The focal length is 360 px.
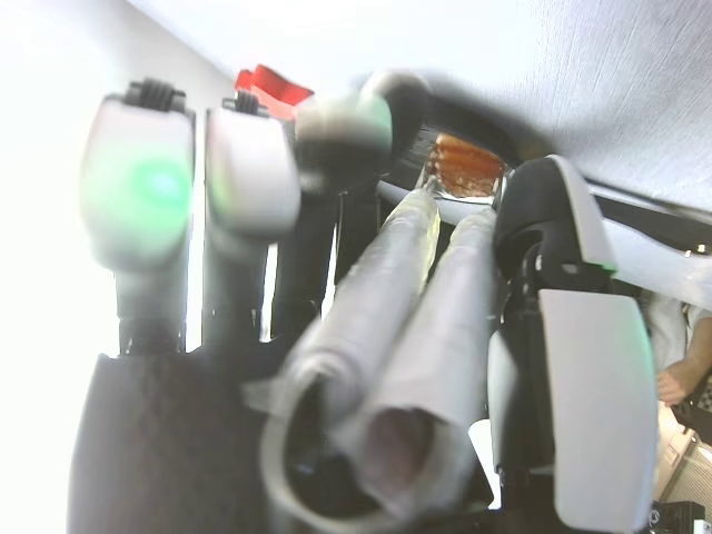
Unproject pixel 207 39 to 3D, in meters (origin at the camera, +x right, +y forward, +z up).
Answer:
(-0.106, 0.241, 0.175)

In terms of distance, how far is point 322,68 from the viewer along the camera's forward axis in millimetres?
216

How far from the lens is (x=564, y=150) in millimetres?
190

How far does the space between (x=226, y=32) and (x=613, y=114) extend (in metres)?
0.226

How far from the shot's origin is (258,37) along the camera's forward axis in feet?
0.685

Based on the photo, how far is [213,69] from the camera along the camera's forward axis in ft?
0.949

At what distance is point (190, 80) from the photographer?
281 millimetres

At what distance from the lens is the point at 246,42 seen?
224mm

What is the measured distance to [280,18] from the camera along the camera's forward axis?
17.8cm

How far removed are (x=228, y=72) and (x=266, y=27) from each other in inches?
4.55

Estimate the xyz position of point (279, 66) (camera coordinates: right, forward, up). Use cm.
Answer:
(-5.3, 23.7, 15.0)

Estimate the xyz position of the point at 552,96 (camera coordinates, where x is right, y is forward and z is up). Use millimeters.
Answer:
(84, 149, 83)

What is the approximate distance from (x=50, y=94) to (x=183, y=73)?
9.4 cm

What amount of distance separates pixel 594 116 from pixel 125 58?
302 mm

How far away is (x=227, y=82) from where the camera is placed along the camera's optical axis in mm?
302

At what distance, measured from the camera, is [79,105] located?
0.238 m
